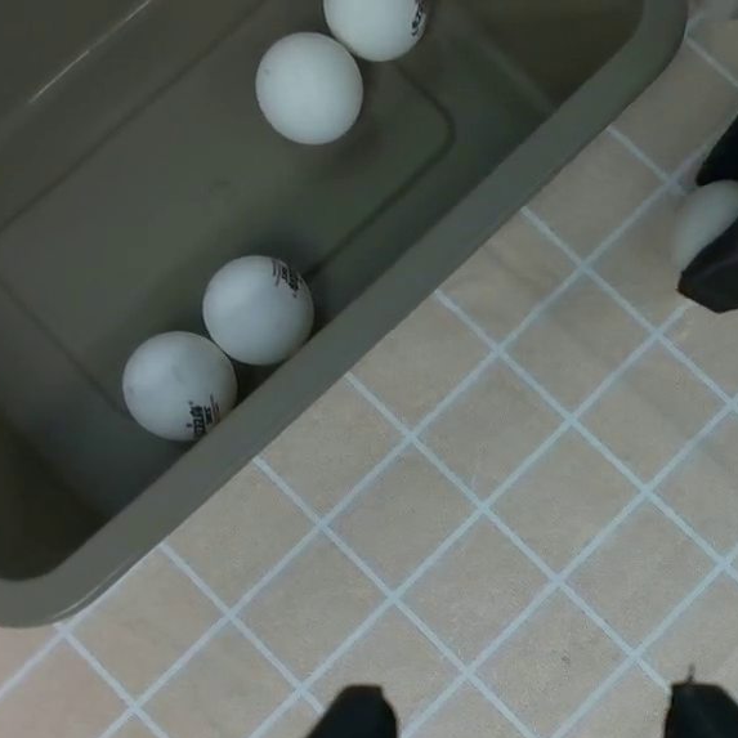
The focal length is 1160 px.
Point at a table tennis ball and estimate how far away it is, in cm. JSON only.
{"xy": [307, 68], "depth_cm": 43.2}
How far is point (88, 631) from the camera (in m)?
0.440
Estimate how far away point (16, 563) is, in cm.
37.1
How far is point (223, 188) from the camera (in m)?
0.469
